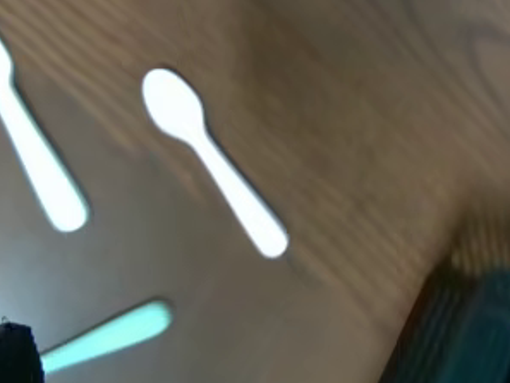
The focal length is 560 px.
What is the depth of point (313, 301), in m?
0.424
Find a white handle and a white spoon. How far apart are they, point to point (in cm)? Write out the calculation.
White handle: pixel (52, 182), depth ≈ 37.3 cm
White spoon: pixel (174, 105), depth ≈ 40.0 cm
Difference in the image plane ≈ 9.4 cm
Depth difference = 40.0 − 37.3 = 2.7 cm
Straight-line distance = √(difference in the image plane² + depth difference²) = √(9.4² + 2.7²) = 9.8 cm
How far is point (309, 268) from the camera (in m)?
0.424
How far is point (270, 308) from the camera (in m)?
0.414
